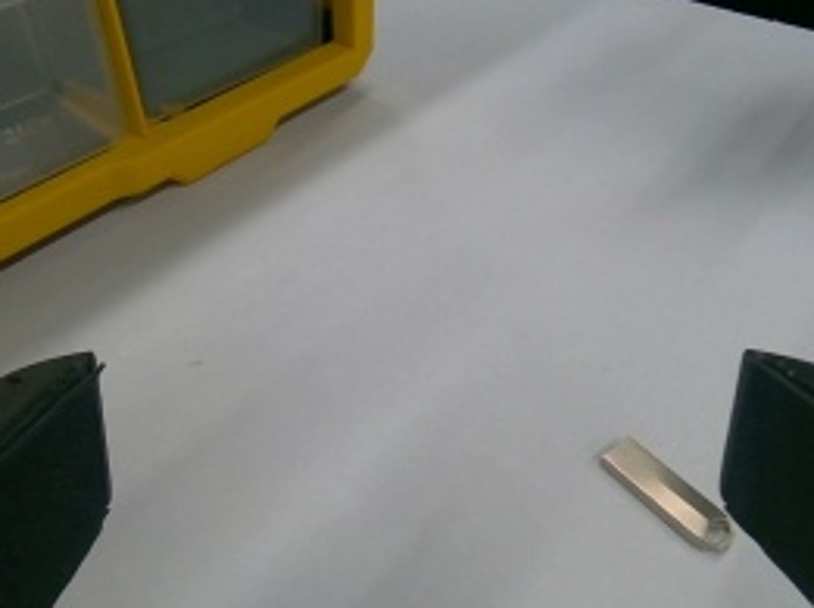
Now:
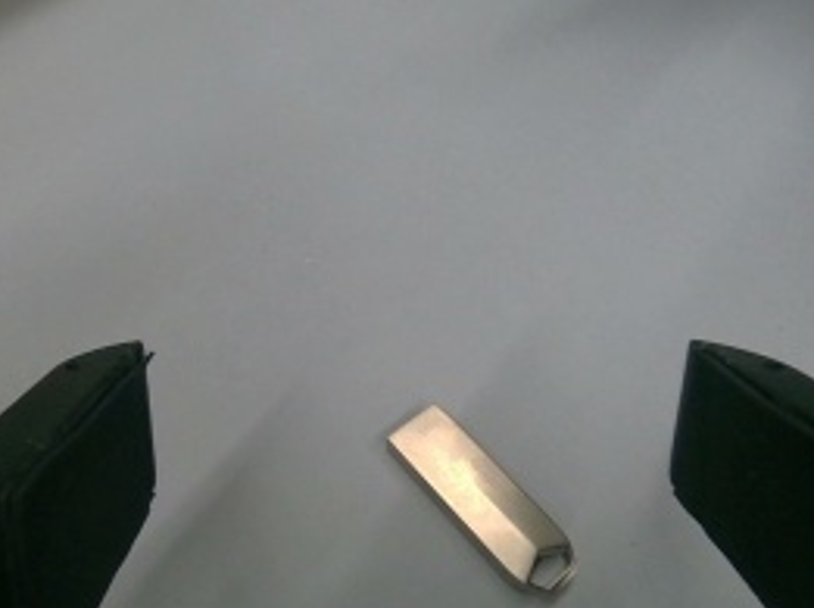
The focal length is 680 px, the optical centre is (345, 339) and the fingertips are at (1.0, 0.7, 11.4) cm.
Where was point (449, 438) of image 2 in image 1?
[643, 457]
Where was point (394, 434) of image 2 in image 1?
[606, 454]
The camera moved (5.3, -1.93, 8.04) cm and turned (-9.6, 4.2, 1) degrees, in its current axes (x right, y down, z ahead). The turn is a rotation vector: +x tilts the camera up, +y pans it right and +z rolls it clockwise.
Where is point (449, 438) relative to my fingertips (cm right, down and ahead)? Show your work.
Same point in image 1: (643, 457)
Lens distortion: small
Without the rotation = (643, 457) rotated by (9.6, -4.2, -1) degrees = (583, 336)
Parallax in x = 583 − 449 = 134 px
Pixels from centre = 583 − 345 = 238 px
Depth = (focal length × move right − pixels from centre × move ahead) / parallax = (680 × 5.3 − 238 × 8.04) / 134 = (3604 − 1913.52) / 134 = 1690.48 / 134 = 12.6 cm
Right of the camera = (x − centre x) × depth / focal length = (449 − 345) × 12.6 / 680 = 1.9 cm
Down from the camera = (y − centre y) × depth / focal length = (438 − 339) × 12.6 / 680 = 1.8 cm
Offset = (right, down, depth) − fingertips = (1.9, 1.8, 12.6) − (1.0, 0.7, 11.4) = (0.9, 1.1, 1.2) cm
Would the fingertips close on that exact spot? maybe
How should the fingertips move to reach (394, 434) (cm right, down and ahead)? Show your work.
Same point in image 1: (606, 454)
Lens distortion: small
Without the rotation = (606, 454) rotated by (9.6, -4.2, -1) degrees = (548, 334)
Parallax in x = 548 − 394 = 154 px
Pixels from centre = 548 − 345 = 203 px
Depth = (focal length × move right − pixels from centre × move ahead) / parallax = (680 × 5.3 − 203 × 8.04) / 154 = (3604 − 1632.12) / 154 = 1971.88 / 154 = 12.8 cm
Right of the camera = (x − centre x) × depth / focal length = (394 − 345) × 12.8 / 680 = 0.9 cm
Down from the camera = (y − centre y) × depth / focal length = (434 − 339) × 12.8 / 680 = 1.8 cm
Offset = (right, down, depth) − fingertips = (0.9, 1.8, 12.8) − (1.0, 0.7, 11.4) = (-0.1, 1.1, 1.4) cm
Would the fingertips close on that exact spot? maybe
